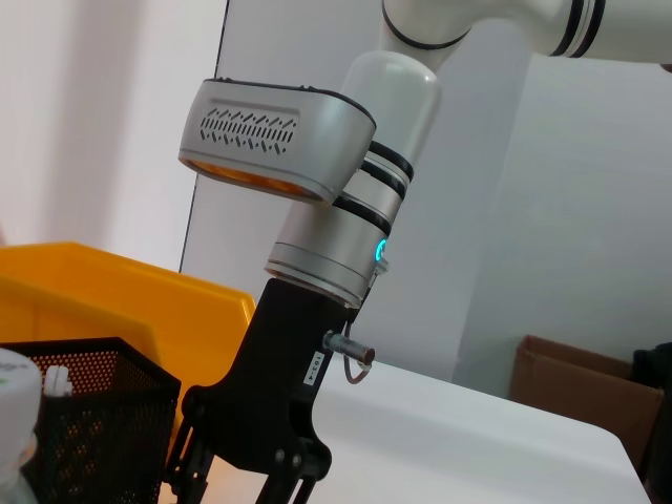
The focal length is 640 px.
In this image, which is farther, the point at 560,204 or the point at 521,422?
the point at 560,204

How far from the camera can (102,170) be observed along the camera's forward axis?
2.240 ft

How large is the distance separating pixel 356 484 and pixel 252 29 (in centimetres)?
60.3

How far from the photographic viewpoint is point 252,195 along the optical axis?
882 millimetres

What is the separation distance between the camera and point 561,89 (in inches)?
102.15

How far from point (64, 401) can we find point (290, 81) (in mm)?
634

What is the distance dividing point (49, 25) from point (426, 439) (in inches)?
19.88

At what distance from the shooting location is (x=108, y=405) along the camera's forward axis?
315 millimetres

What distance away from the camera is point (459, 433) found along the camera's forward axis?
25.70 inches

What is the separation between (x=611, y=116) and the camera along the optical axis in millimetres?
2580

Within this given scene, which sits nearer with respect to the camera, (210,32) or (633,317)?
(210,32)

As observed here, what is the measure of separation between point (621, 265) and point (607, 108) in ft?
2.108

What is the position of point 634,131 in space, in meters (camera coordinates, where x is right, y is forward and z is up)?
(1.219, 2.579, 0.494)

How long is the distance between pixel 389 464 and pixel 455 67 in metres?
0.502

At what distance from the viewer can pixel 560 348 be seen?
8.995 ft

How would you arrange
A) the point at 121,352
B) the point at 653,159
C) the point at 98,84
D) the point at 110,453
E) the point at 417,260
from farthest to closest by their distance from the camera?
the point at 653,159
the point at 417,260
the point at 98,84
the point at 121,352
the point at 110,453

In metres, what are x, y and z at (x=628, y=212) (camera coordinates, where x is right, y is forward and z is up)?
(1.223, 2.639, 0.175)

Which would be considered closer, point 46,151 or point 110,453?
point 110,453

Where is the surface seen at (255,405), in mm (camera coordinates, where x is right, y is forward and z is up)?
(-38, 331, -78)

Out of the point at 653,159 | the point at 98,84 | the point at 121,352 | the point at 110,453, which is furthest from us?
the point at 653,159

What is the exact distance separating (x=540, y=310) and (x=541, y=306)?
0.062 ft

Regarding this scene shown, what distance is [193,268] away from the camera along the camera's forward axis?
0.912 meters

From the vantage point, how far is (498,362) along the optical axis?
2.807m
